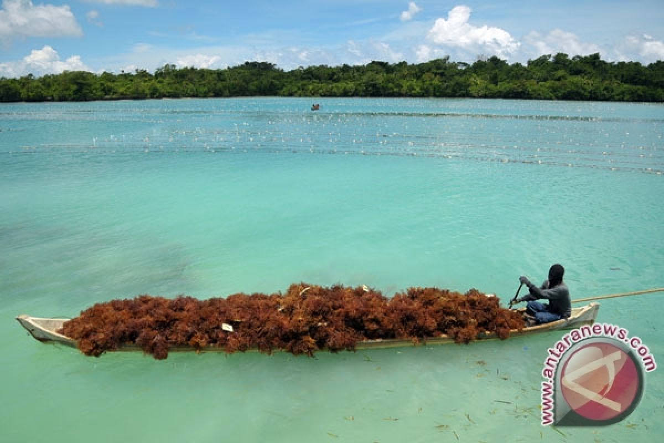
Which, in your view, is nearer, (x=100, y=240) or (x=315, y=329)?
(x=315, y=329)

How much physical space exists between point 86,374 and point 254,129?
43.1 m

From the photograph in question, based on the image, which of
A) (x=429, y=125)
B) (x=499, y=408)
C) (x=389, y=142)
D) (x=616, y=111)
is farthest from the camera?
(x=616, y=111)

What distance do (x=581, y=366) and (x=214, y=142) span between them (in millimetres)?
36514

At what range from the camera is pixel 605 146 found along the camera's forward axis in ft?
117

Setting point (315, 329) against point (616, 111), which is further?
point (616, 111)

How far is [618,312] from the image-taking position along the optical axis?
1024 cm

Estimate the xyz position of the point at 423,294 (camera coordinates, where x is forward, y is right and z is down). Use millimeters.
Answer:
(8914, 1874, 1500)

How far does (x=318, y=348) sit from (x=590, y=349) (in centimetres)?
455

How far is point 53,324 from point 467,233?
1266 cm

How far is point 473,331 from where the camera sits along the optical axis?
835 cm

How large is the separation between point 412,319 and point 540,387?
8.21 feet

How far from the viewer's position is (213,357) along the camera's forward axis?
27.5 feet

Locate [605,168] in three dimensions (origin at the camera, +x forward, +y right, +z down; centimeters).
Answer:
(2725, 1711, -331)

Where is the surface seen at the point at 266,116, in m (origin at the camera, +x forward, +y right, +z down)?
(67.62, -10.09, -16.36)

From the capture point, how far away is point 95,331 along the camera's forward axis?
810 centimetres

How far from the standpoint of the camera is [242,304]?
8547 millimetres

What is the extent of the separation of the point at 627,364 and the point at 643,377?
0.44 metres

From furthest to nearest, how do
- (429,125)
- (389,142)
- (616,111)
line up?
(616,111)
(429,125)
(389,142)

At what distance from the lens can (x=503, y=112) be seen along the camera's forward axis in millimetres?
71500

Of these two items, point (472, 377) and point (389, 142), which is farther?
point (389, 142)

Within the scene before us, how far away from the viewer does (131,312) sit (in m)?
8.45

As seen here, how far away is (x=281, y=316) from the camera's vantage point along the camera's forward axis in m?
8.27
